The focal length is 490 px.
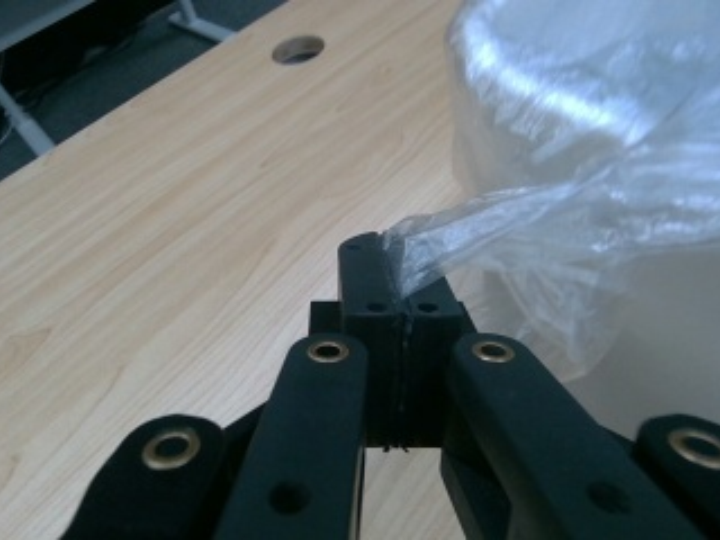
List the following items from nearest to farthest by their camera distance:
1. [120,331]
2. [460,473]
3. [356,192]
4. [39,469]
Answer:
[460,473] → [39,469] → [120,331] → [356,192]

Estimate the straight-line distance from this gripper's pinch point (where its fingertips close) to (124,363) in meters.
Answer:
0.207

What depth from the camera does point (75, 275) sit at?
0.311 metres

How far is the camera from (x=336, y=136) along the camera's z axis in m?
0.358

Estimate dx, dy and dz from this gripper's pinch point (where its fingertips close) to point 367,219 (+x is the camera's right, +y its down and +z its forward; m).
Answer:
(-0.001, -0.039, 0.189)

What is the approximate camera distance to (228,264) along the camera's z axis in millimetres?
297

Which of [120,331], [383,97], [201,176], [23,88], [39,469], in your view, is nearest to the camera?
[39,469]

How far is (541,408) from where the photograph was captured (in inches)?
2.53

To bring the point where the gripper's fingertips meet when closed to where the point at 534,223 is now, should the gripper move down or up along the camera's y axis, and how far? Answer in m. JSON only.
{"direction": "up", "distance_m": 0.018}

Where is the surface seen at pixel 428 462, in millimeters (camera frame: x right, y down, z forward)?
(29, 83, 211)

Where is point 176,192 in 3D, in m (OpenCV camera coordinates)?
(-0.132, -0.056, 0.346)

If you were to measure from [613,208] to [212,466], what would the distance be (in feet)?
0.287

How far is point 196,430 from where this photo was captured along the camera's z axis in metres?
0.062

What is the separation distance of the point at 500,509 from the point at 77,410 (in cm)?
25.0

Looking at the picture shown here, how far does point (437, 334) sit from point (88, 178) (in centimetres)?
37.3

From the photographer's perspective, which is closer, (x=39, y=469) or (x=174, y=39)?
(x=39, y=469)

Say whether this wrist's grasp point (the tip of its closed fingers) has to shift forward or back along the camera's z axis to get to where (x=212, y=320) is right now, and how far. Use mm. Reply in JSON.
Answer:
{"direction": "forward", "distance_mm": 159}

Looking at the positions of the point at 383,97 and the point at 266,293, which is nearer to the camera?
the point at 266,293

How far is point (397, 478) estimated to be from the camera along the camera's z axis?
20.9 cm

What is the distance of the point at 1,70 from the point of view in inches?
67.69

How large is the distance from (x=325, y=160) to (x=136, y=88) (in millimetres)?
1768

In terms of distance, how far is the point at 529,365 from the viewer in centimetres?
7.4

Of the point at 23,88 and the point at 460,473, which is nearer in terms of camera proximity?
the point at 460,473

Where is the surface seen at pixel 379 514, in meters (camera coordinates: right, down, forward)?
(0.008, 0.101, 0.202)

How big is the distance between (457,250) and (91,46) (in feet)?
7.841

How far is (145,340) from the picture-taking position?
0.271 meters

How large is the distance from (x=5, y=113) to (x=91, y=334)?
1.962m
